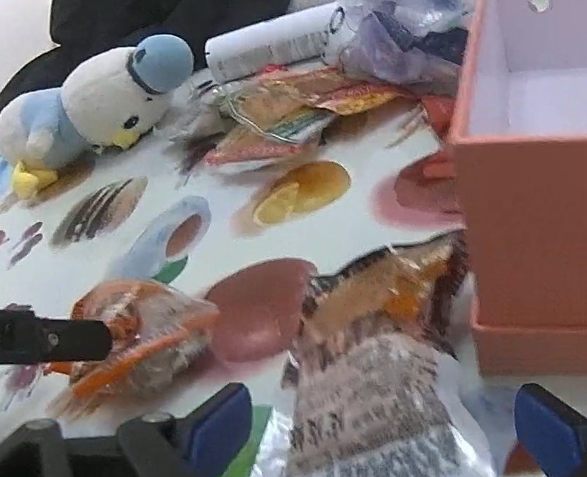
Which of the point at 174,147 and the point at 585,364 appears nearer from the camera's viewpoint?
the point at 585,364

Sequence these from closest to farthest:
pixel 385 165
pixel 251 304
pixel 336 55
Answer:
pixel 251 304 → pixel 385 165 → pixel 336 55

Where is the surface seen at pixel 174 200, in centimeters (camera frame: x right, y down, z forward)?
(-10.6, -3.4, 46.3)

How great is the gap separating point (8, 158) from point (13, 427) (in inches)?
15.09

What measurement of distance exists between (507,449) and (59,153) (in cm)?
55.4

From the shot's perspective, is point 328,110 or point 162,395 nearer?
point 162,395

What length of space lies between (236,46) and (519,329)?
514 millimetres

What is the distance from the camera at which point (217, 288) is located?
13.54 inches

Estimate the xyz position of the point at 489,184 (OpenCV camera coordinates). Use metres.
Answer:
(0.063, -0.018, 0.164)

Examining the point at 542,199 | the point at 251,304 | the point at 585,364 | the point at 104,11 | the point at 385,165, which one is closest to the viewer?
the point at 542,199

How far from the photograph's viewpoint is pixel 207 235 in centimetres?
40.0

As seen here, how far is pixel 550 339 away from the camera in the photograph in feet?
0.649

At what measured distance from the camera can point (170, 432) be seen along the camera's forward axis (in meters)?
0.094

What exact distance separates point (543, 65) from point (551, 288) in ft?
1.114

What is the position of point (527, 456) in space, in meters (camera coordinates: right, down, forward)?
(0.093, 0.089, 0.189)

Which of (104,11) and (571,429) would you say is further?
(104,11)

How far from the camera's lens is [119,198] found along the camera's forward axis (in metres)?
0.507

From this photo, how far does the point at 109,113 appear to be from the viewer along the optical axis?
54.7 centimetres

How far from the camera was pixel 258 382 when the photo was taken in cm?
26.9

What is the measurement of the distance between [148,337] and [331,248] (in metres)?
0.130

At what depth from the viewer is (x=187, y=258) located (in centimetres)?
38.3

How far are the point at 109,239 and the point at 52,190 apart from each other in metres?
0.196

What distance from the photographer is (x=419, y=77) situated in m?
0.442
